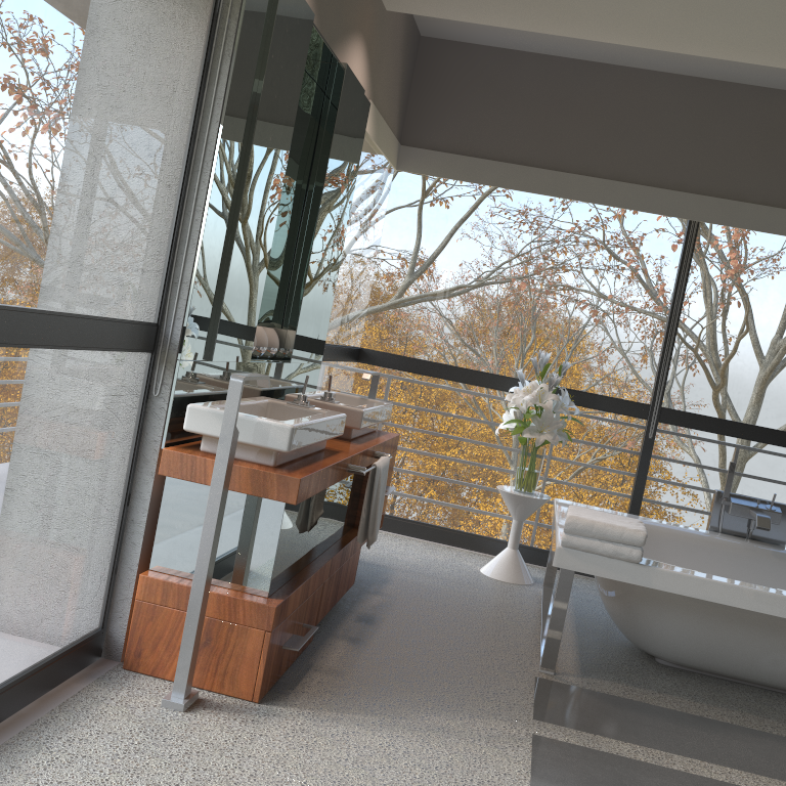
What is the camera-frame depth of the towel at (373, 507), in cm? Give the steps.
Edges: (384, 455), (367, 548)
True size across the line of sight ≈ 39.0 cm
Size in pixels = √((384 - 367)² + (548 - 455)²) = 95 px
Focal length ≈ 910 px
Depth = focal length × true size / size in pixels = 910 × 39.0 / 95 = 373.6 cm
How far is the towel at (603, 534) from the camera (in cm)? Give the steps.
Edges: (563, 523), (644, 542)
True size across the line of sight ≈ 33.7 cm
Size in pixels = √((644 - 563)² + (542 - 523)²) = 83 px
Depth = focal length × true size / size in pixels = 910 × 33.7 / 83 = 369.5 cm
